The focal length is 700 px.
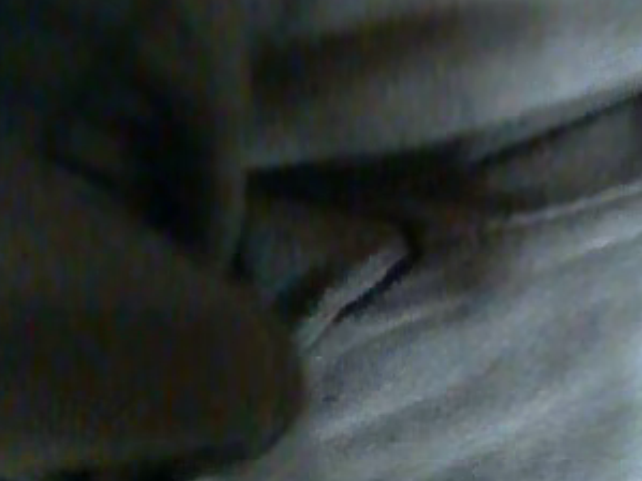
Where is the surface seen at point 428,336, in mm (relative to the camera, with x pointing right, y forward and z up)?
(19, 121, -17)

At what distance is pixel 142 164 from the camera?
0.329ft

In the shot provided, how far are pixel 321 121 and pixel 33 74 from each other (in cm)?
3.7

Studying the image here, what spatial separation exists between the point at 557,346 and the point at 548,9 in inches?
2.59

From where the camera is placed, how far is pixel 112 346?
9.9 centimetres

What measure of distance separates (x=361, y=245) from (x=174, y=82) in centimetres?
3.6

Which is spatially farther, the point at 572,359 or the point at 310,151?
the point at 572,359

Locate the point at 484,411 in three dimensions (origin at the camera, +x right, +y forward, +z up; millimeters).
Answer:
(32, 136, -34)

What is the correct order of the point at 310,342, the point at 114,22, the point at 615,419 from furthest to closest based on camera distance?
the point at 615,419 → the point at 310,342 → the point at 114,22

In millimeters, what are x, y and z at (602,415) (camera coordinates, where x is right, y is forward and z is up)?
(60, 142, -38)

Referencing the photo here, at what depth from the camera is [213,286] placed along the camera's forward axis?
10.5 cm

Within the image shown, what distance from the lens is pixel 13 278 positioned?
0.097 metres

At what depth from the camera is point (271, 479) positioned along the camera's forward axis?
131mm

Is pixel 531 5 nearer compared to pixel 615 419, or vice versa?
pixel 531 5

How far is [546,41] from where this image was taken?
9.6cm

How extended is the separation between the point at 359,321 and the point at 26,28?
6.2 centimetres

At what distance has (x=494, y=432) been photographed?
0.140 m

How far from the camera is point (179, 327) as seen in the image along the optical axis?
0.102m

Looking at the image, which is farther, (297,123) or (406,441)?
(406,441)

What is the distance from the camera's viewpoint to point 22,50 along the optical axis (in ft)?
0.304

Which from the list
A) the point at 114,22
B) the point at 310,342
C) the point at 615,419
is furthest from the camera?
the point at 615,419

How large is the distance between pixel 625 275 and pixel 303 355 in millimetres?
61
